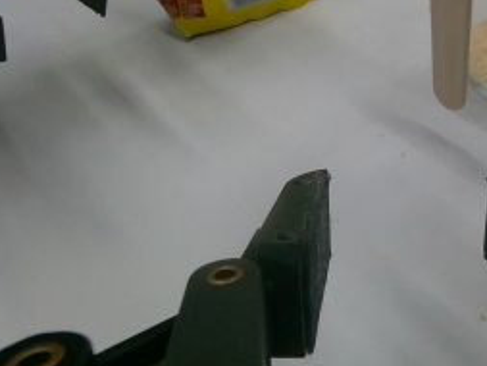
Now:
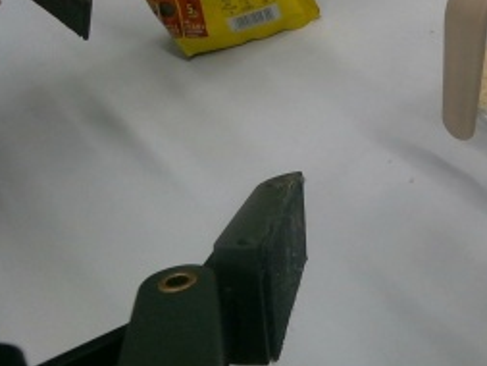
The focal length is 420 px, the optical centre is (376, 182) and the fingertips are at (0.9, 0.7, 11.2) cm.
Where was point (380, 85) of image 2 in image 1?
[376, 62]
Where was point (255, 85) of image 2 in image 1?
[251, 64]
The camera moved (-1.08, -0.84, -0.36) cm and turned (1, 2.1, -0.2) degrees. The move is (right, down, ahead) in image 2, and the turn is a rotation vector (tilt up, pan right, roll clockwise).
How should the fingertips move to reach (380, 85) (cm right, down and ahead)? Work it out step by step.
In image 1: (376, 62)
Lens distortion: small
With the camera's turn undone = (376, 62) rotated by (-1, -2.1, 0.2) degrees = (361, 70)
Shift in x = 361 − 380 = -19 px
Pixels from centre = 361 − 376 = -15 px
Depth = (focal length × move right − pixels from centre × move ahead) / shift = (420 × (-1.08) − (-15) × (-0.36)) / (-19) = (-453.6 − 5.4) / (-19) = -459 / (-19) = 24.2 cm
Right of the camera = (x − centre x) × depth / focal length = (380 − 376) × 24.2 / 420 = 0.2 cm
Down from the camera = (y − centre y) × depth / focal length = (85 − 182) × 24.2 / 420 = -5.6 cm
From the fingertips = (right, down, depth) − fingertips = (0.2, -5.6, 24.2) − (0.9, 0.7, 11.2) = (-0.7, -6.3, 13.0) cm
Would closing now pinch that exact spot? no
